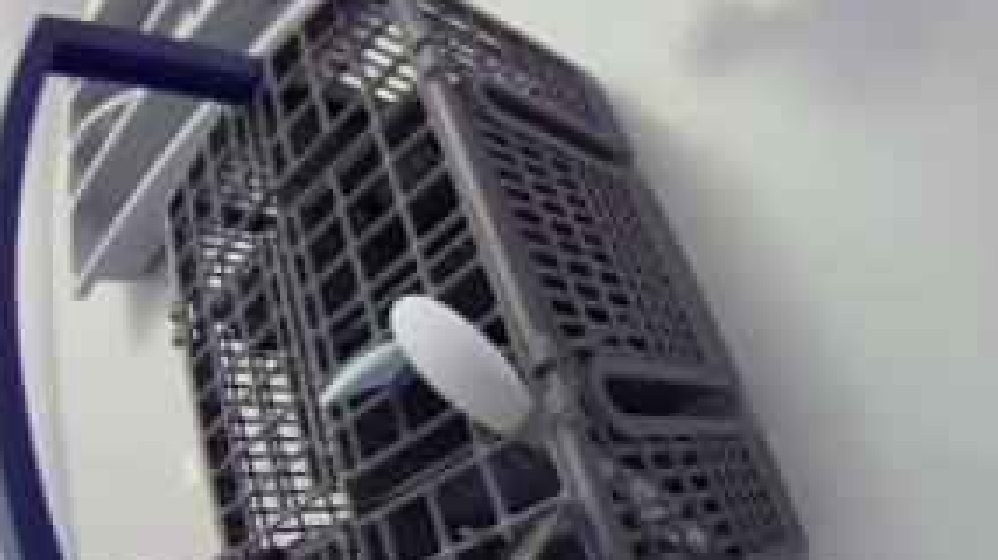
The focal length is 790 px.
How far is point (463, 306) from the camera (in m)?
0.191
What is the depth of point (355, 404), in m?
0.211
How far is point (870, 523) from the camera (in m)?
0.231
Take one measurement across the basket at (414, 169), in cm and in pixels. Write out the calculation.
Real span ≈ 17.5 cm
Opposite edges: (202, 425), (668, 232)
Span in the image = √((668 - 202)² + (425 - 232)²) = 504 px
